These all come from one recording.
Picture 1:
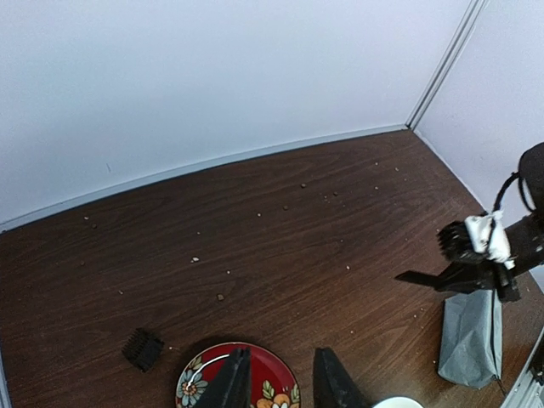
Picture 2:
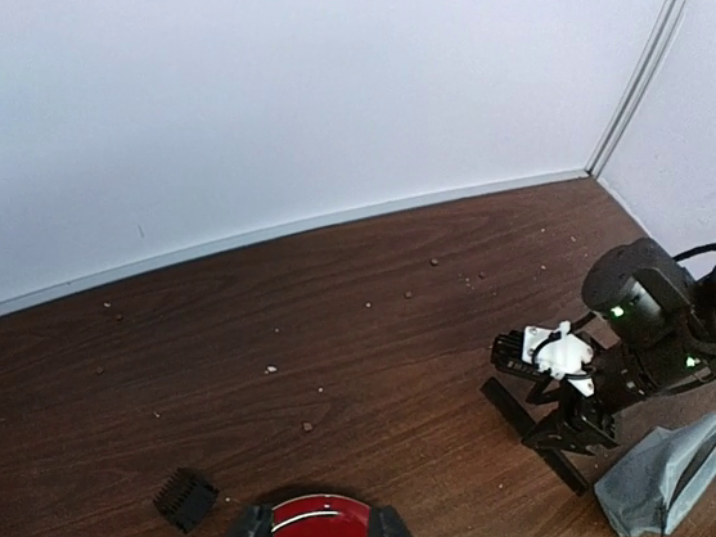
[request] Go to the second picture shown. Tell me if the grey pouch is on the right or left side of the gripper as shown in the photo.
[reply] right
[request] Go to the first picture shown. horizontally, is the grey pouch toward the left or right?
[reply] right
